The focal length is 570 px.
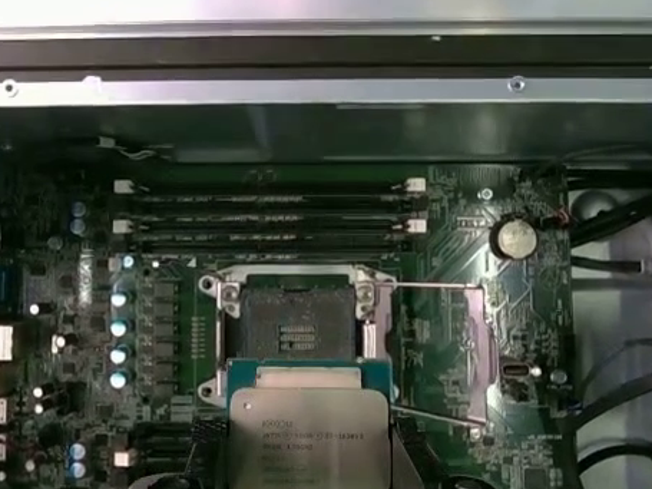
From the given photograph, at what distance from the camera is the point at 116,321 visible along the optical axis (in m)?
0.284

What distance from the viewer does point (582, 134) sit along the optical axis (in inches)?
9.71

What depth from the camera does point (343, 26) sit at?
0.320 meters

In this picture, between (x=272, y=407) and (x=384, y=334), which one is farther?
(x=384, y=334)

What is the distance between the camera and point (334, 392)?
0.156m

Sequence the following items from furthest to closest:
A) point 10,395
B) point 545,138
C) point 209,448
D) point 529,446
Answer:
point 529,446 → point 10,395 → point 545,138 → point 209,448

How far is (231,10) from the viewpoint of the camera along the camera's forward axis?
1.035 feet

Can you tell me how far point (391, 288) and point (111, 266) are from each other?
0.146m

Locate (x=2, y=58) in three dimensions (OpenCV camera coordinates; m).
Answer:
(-0.088, -0.051, 0.145)

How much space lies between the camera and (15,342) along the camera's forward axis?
0.870 ft

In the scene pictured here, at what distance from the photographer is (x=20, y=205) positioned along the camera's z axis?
11.39 inches

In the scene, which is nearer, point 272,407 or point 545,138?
point 272,407

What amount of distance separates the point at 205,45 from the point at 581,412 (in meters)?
0.240

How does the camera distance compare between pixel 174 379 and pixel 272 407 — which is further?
pixel 174 379

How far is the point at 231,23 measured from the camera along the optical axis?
31.5cm

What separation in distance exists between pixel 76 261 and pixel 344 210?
144 millimetres

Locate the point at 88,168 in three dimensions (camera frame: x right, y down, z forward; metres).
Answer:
(-0.127, -0.040, 0.292)

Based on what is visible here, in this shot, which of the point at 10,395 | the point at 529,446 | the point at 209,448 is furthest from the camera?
the point at 529,446

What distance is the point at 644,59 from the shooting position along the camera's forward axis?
0.156 meters

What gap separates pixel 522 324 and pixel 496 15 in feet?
0.567

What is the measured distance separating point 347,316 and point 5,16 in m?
0.257

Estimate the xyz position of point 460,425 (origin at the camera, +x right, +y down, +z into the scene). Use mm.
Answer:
(68, 92, 302)
